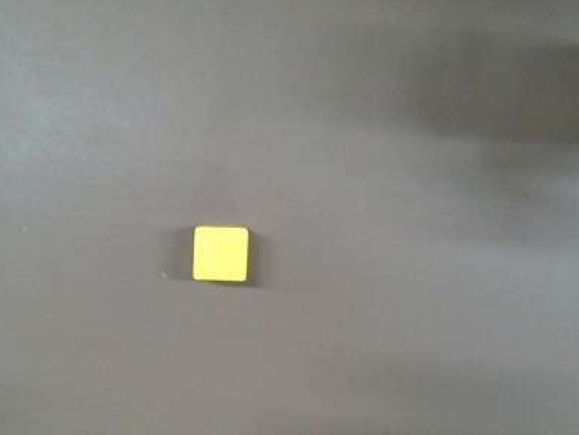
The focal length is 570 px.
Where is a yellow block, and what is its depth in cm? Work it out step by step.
Location: (221, 246)
Endpoints: (219, 279), (222, 226)
Span in the image = sqrt((222 - 219)^2 + (279 - 226)^2) = 53 px
Real span: about 4.9 cm
Depth = focal length * real span / span in the image = 570 * 4.9 / 53 = 52.7 cm
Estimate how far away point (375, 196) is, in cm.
56.5
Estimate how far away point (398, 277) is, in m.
0.576
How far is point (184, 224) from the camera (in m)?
0.575
